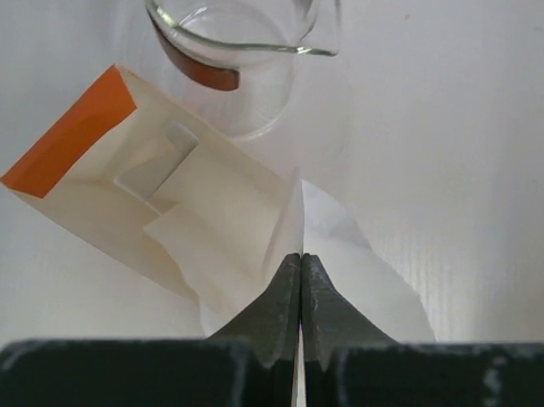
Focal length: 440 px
Input: Find the distance between the point at (406, 24) and the camera. Answer in a sentence.
Output: In camera coordinates, the point at (406, 24) has a depth of 29.3 cm.
Input: How far is the point at (279, 17) from where the picture was taken? Answer in a sentence.
Output: The distance between the lens and the point at (279, 17) is 28.3 cm.
Input: For this image, is the camera closer to the point at (256, 324) or not, when compared with the point at (207, 5)? Reply YES or NO.
Output: YES
Input: Depth of the point at (185, 104) from the viewer? Answer in a sentence.
Output: Seen from the camera, the point at (185, 104) lies at a depth of 27.4 cm.
Input: Measure how far the point at (162, 208) and the point at (406, 24) are from each other. Reply in plain English.
Output: Straight-line distance, the point at (162, 208) to the point at (406, 24): 20.3 cm.
Input: distance camera the point at (162, 208)
Answer in a sentence.
Output: Along the camera's viewing axis, the point at (162, 208) is 27.1 cm out.
Input: Give me the depth of the point at (253, 102). Answer in a sentence.
Output: The point at (253, 102) lies at roughly 27.9 cm from the camera.
